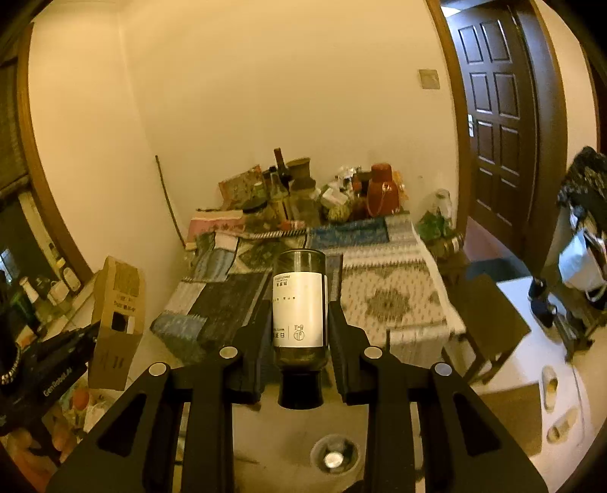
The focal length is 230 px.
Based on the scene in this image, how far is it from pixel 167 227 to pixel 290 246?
2.656 ft

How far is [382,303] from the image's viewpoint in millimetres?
454

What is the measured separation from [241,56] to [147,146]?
2.227 feet

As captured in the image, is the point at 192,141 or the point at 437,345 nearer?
the point at 437,345

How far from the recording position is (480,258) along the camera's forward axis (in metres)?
1.327

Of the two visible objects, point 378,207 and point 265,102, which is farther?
point 265,102

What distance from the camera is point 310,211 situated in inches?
30.88

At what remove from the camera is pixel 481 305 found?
613 mm

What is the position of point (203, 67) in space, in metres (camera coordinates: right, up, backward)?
(-0.414, 0.813, -0.734)

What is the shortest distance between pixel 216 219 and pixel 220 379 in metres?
0.857

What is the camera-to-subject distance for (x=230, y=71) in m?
0.742

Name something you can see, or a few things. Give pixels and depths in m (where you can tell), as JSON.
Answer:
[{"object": "dark glass bottle", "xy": [300, 303]}, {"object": "floor drain", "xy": [334, 455]}, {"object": "dark wooden door", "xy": [497, 110]}, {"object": "red flask", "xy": [383, 193], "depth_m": 0.625}]

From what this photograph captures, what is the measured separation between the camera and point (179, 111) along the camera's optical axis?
0.867 meters

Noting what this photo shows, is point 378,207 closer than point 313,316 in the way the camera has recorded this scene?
No

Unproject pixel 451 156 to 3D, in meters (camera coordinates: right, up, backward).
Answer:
(0.669, 0.411, -0.788)

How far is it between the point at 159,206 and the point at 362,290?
110.6 centimetres

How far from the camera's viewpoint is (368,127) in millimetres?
812

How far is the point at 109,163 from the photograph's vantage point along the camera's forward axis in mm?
757
